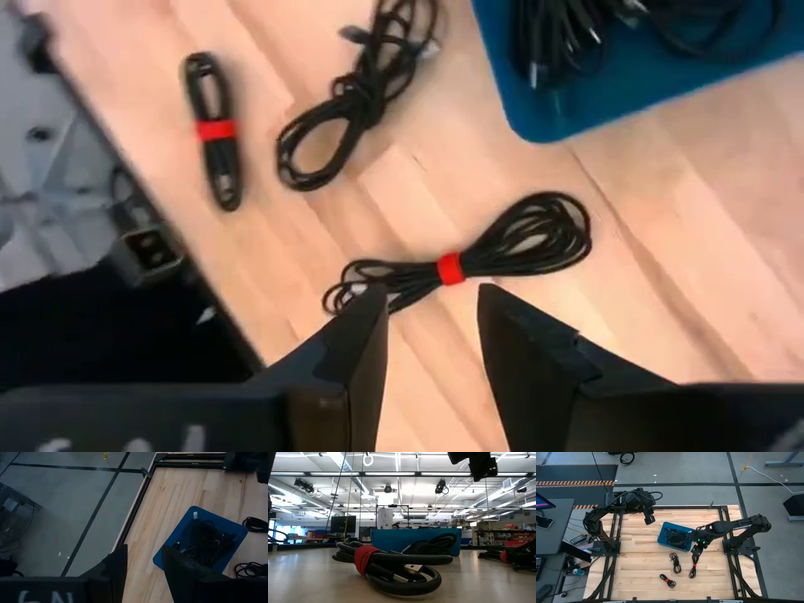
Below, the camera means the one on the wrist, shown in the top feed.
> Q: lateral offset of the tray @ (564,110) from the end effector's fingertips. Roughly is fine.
right by 0.09 metres
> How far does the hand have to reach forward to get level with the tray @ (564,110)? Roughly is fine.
around 0.16 metres
